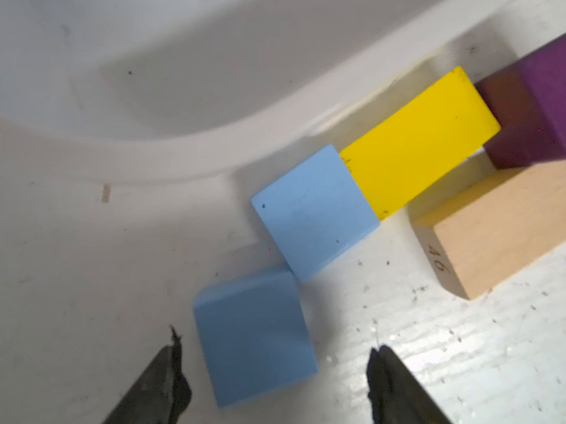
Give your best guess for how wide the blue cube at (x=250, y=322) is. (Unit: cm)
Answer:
3 cm
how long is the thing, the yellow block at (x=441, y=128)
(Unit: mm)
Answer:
48 mm
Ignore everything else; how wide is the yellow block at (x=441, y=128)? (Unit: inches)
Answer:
1 in
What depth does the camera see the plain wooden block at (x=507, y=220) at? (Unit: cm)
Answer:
10 cm
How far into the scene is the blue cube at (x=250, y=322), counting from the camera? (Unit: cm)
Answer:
10 cm
